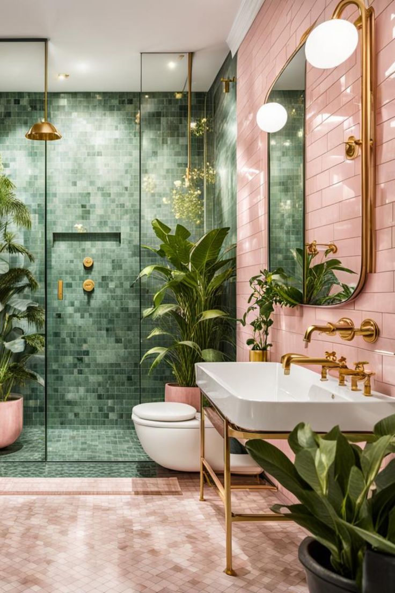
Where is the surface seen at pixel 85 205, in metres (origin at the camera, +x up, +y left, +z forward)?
(0.76, 0.94, 4.56)

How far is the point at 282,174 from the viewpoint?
2.80 m

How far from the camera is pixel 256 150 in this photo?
325 cm

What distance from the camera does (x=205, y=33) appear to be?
3.69m

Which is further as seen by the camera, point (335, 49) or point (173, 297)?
point (173, 297)

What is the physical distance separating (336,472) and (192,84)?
3541 mm

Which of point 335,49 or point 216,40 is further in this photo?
point 216,40

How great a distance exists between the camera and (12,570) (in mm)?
2145

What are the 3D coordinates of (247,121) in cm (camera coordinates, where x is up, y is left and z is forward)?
(111, -32, 347)

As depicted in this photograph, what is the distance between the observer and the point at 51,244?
14.9ft

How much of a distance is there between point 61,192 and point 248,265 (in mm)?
1915

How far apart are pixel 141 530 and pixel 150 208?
91.4 inches

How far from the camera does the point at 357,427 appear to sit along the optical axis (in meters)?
1.70

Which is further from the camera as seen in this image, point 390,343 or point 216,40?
point 216,40

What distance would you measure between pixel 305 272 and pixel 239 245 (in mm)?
1263

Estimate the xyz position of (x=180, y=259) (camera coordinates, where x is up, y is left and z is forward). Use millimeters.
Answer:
(255, 121, 3781)

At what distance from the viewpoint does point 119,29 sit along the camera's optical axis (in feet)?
12.0

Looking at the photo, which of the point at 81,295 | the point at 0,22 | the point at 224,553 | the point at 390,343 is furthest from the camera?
the point at 81,295

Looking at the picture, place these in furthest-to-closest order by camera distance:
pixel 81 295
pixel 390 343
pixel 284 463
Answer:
1. pixel 81 295
2. pixel 390 343
3. pixel 284 463

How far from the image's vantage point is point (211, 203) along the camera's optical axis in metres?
4.12

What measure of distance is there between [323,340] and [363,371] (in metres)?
0.55

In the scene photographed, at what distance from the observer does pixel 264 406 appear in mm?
1725

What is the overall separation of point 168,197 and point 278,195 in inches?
55.2
